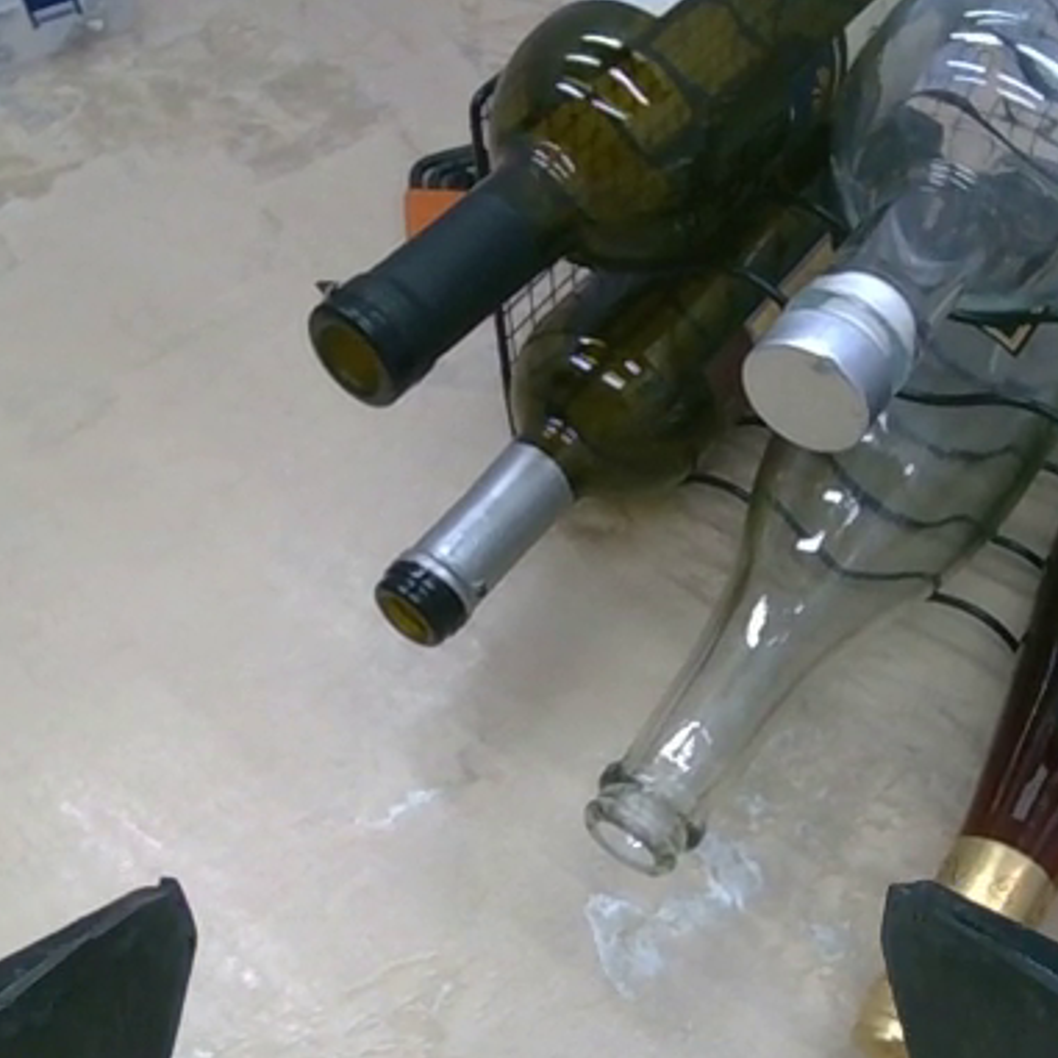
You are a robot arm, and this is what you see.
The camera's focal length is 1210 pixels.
(1) In image pixel coordinates, with x growing rightward, does the silver cap located at [831, 359] have a larger x value than the wine bottle located at [667, 81]?
Solution: yes
(2) Suppose a toss meant for the silver cap located at [831, 359] hit the dark bottle located at [626, 401] instead. Did it go wide to the left or right of the target, as seen by the camera?
Solution: left
(3) A list sorted from nearest to farthest from the camera puts the silver cap located at [831, 359] before the dark bottle located at [626, 401]. Is that order wrong or correct?
Solution: correct
(4) A rope from the camera is just long enough to reach the dark bottle located at [626, 401]. Would it reach the silver cap located at [831, 359] too?
Solution: yes
